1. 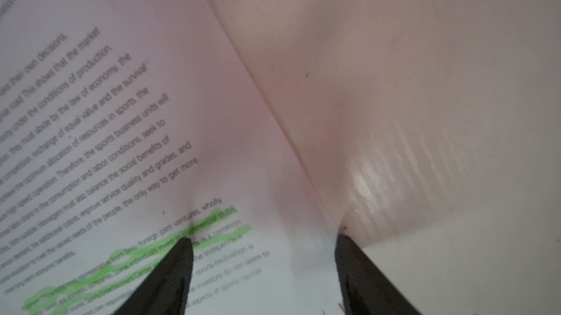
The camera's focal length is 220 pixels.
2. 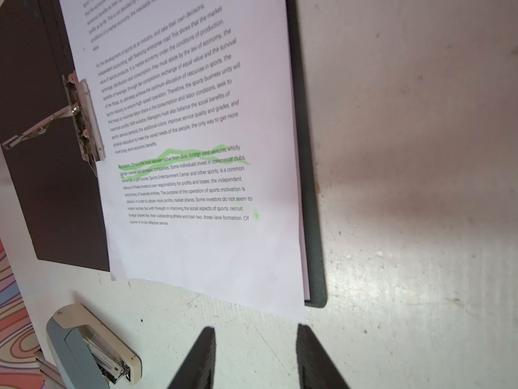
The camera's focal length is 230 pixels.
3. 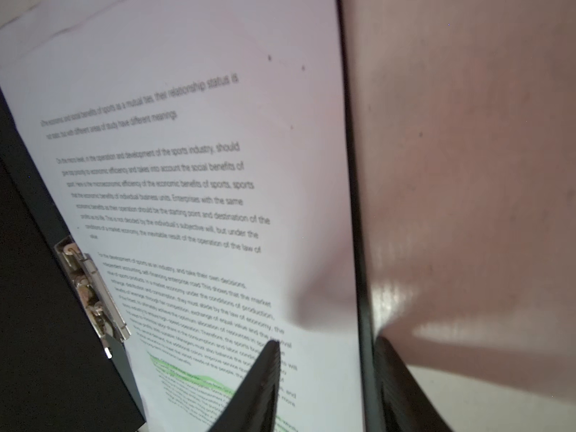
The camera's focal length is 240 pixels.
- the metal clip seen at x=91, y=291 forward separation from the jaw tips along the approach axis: 9 centimetres
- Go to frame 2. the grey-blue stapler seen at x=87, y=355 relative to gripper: 21 centimetres to the left / 21 centimetres down / 13 centimetres forward
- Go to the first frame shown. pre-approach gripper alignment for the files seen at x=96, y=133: 7 centimetres to the left / 4 centimetres up
